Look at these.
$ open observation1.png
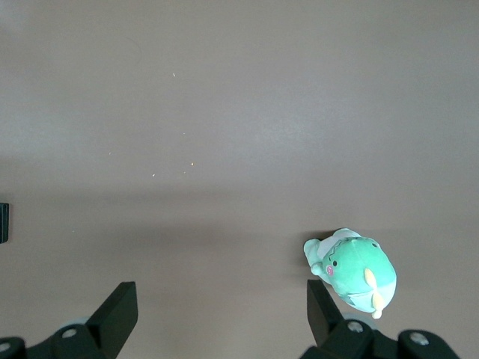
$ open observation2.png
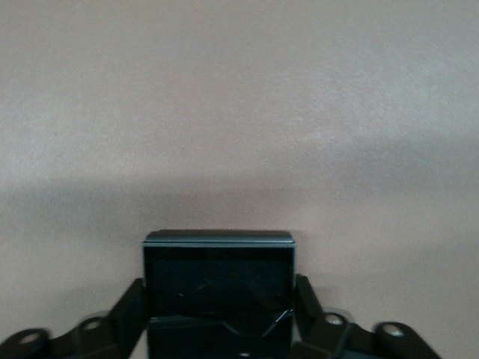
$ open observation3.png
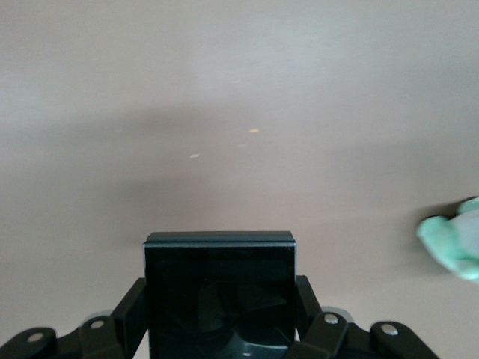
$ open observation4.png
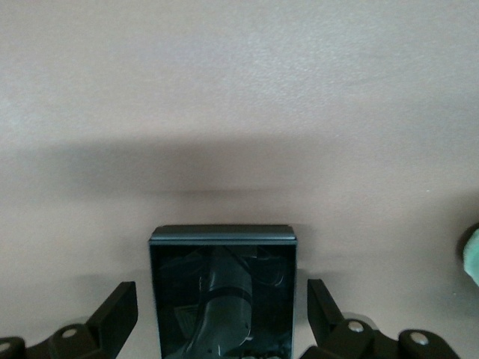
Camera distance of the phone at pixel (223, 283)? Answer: approximately 14.2 cm
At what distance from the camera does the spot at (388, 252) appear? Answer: approximately 15.2 cm
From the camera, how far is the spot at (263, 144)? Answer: approximately 14.1 cm
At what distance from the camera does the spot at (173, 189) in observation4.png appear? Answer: approximately 14.6 cm
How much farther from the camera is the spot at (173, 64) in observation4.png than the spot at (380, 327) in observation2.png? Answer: 3.1 cm
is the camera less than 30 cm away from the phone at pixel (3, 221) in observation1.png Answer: no
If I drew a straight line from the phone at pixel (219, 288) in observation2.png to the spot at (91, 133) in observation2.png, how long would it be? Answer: approximately 10.0 cm
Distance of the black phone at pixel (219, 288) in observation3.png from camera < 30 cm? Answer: yes
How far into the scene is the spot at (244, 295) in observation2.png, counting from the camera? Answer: approximately 13.4 cm
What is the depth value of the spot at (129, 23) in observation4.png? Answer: approximately 12.9 cm
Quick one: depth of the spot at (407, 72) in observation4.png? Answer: approximately 13.3 cm
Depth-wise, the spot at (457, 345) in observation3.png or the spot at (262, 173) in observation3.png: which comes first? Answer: the spot at (262, 173) in observation3.png
